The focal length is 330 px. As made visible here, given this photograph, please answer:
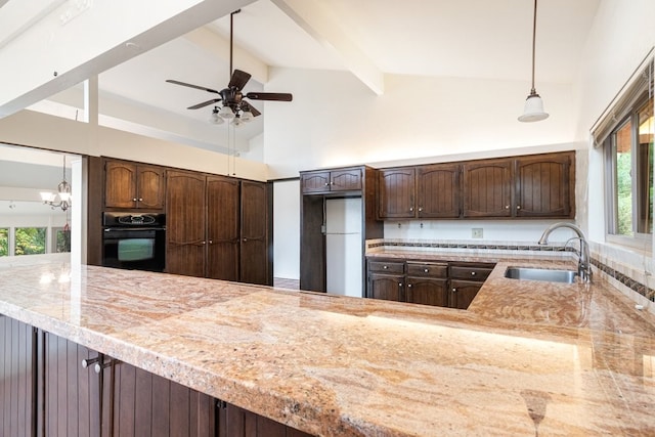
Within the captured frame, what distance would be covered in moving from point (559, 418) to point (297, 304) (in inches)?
33.3

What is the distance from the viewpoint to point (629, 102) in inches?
64.6

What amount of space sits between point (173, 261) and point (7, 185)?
5237 mm

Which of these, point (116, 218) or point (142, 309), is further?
point (116, 218)

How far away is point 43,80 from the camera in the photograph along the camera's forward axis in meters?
1.94

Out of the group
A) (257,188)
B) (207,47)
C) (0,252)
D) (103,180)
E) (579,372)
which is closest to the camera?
(579,372)

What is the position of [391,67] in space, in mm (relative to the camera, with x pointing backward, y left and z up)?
(-4297, -832, 1970)

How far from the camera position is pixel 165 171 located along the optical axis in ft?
14.5

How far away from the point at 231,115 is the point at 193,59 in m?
2.19

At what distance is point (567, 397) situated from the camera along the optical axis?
1.77 feet

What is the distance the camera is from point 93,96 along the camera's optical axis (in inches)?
149

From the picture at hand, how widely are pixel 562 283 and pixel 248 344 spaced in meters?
2.02

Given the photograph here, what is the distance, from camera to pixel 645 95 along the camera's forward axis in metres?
1.52

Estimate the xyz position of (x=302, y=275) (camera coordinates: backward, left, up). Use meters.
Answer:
(-5.11, 0.39, -0.89)

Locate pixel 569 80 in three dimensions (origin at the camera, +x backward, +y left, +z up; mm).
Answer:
(-3422, -2507, 1431)

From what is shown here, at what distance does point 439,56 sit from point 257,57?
3332mm

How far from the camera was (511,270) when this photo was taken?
2.95m

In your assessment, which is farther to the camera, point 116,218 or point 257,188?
point 257,188

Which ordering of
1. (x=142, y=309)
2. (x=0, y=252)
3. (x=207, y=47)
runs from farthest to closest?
1. (x=0, y=252)
2. (x=207, y=47)
3. (x=142, y=309)

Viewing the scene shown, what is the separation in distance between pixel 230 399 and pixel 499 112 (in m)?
4.37

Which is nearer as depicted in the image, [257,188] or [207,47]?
[207,47]

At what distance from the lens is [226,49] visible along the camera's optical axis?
4.94 metres

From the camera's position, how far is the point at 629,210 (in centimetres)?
190
